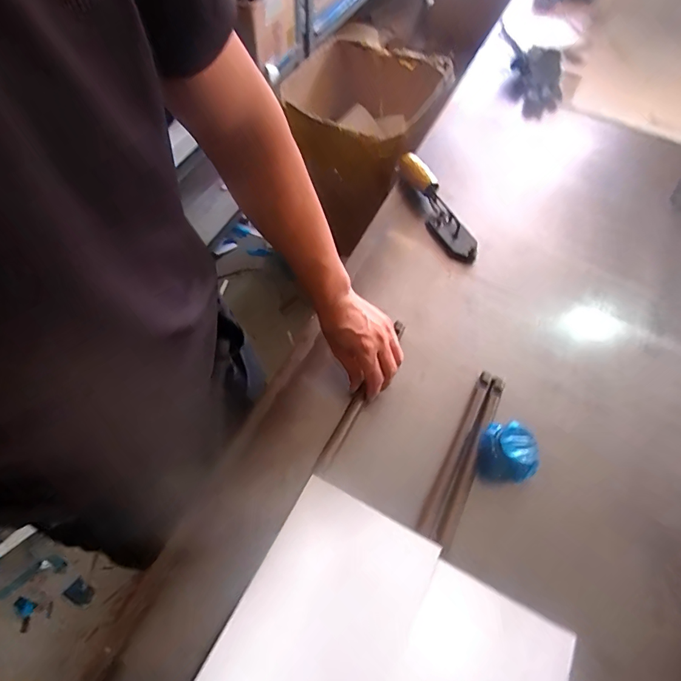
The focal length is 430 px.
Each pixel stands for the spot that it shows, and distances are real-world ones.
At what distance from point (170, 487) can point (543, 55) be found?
127.2 centimetres

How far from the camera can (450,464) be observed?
0.572 metres

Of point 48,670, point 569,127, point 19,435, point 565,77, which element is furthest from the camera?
point 565,77

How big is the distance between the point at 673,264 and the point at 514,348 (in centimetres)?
35.9

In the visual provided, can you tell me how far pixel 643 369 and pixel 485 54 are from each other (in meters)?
0.905

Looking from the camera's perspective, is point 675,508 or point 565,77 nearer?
point 675,508

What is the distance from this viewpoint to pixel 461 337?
66.7 cm

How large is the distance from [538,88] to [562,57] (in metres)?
0.151

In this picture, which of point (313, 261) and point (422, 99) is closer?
point (313, 261)

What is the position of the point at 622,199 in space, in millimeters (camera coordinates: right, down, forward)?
(547, -273, 828)

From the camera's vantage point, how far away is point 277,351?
159.3cm

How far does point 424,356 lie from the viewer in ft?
2.144

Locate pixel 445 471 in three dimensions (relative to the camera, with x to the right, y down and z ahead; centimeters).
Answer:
(14.0, 17.5, 57.0)

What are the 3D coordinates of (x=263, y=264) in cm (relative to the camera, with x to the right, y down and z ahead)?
(-28.8, -28.4, 160.2)

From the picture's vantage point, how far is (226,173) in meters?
0.482

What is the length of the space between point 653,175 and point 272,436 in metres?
0.890

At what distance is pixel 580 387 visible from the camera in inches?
24.49

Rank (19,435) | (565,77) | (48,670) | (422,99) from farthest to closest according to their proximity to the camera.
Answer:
(422,99)
(565,77)
(19,435)
(48,670)

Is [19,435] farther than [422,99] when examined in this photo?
No

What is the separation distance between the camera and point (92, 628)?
483 millimetres

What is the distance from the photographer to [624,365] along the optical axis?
649 millimetres

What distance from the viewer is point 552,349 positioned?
0.655 metres

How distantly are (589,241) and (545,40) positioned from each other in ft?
2.494
